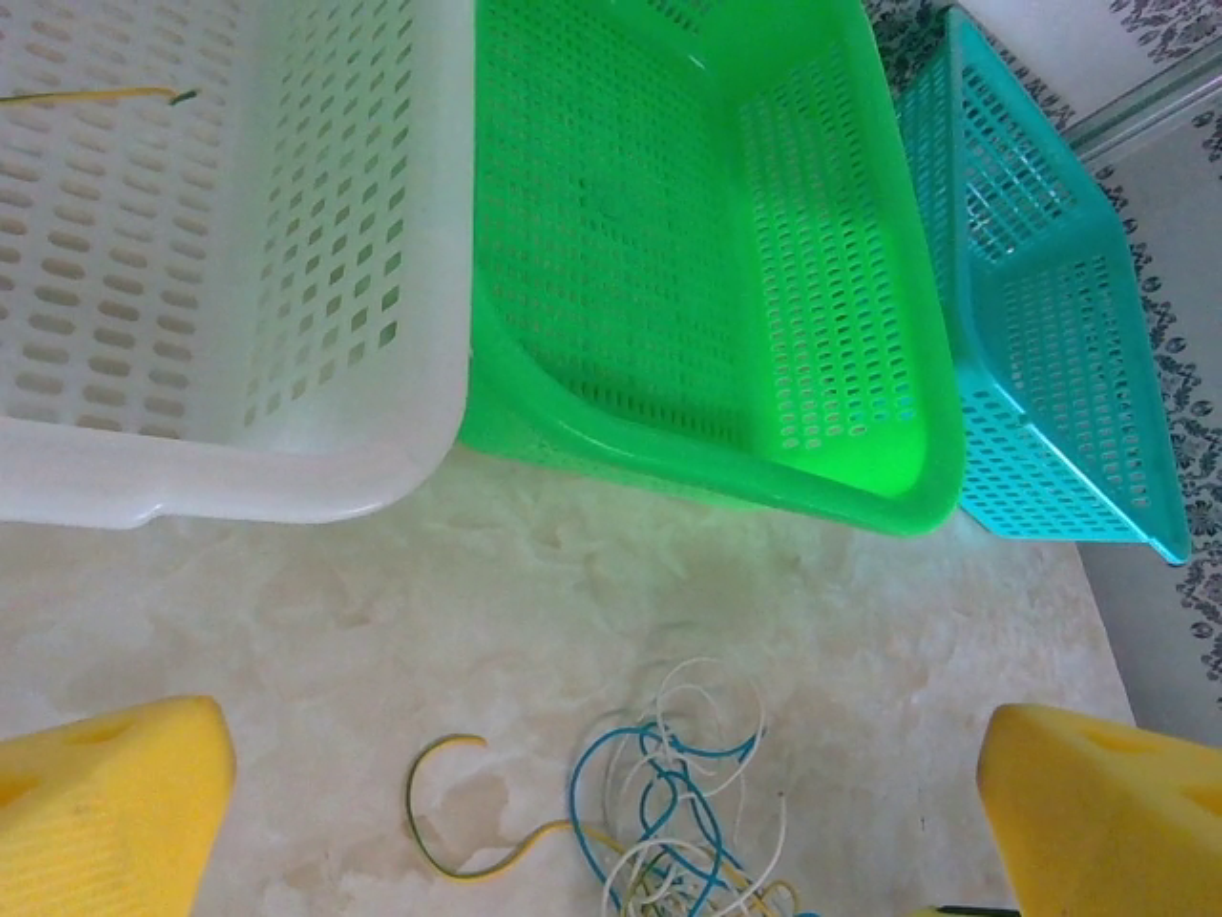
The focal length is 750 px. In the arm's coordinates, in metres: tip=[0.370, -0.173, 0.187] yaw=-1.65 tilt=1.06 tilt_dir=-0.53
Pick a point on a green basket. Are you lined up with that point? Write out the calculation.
Green basket: pixel (707, 249)
Going straight down, the gripper lands at: (237, 784)
Offset right in the image: about 0.191 m
Offset up in the image: about 0.286 m
Image right, in the arm's axes = (cos(yaw), sin(yaw)) = (cos(-1.65), sin(-1.65)) = (-0.079, -0.997)
Image up, in the arm's axes = (-sin(yaw), cos(yaw)) = (0.997, -0.079)
Move = offset right * image right + offset up * image up = 0.191 * (-0.079, -0.997) + 0.286 * (0.997, -0.079) = (0.270, -0.213) m
New position = tip + move = (0.370, -0.173) + (0.270, -0.213) = (0.640, -0.386) m
Distance to move = sqrt(0.270^2 + (-0.213)^2) = 0.344 m
Lined up (within 0.02 m)? 0.344 >= 0.02, so no
